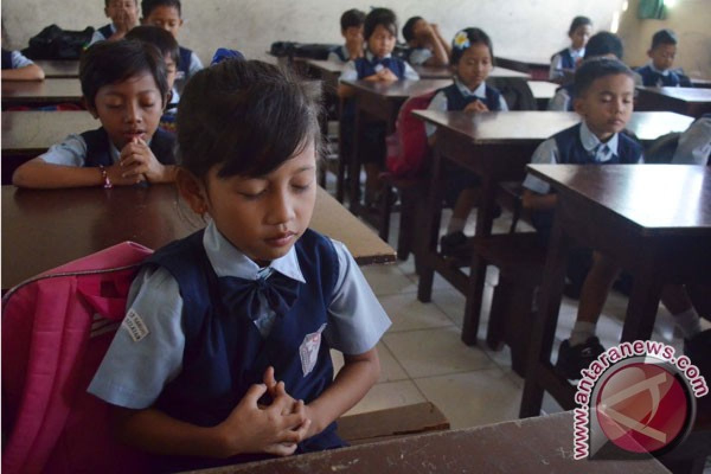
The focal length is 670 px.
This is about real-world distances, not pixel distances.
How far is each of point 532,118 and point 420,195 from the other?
0.58 meters

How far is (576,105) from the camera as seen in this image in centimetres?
232

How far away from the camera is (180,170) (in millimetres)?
875

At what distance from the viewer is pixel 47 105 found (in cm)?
273

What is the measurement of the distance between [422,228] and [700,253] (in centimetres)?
149

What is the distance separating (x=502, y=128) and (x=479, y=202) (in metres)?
0.31

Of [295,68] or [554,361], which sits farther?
[554,361]

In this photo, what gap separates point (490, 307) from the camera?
253 cm

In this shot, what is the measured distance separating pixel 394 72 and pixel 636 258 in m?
3.02

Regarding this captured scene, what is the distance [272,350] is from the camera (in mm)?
891

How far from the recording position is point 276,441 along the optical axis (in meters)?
0.85

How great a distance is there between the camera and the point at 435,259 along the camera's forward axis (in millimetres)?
2785

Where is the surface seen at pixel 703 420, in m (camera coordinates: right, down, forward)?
(0.75, 0.40, 1.43)

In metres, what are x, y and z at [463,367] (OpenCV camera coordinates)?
(0.37, 0.45, 2.31)

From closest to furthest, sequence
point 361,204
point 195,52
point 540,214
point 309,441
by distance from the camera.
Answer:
1. point 309,441
2. point 540,214
3. point 361,204
4. point 195,52

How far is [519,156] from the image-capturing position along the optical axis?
7.82 feet

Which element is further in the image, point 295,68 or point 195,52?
point 195,52

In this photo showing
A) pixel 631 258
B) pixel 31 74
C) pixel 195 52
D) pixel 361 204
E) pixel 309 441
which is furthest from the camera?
pixel 195 52

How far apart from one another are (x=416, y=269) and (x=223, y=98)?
2358 millimetres

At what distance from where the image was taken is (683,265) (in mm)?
1524

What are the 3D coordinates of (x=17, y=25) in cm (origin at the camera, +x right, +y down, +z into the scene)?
(-289, -180, 568)

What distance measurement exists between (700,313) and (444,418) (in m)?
1.43

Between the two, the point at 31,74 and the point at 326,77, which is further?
the point at 326,77
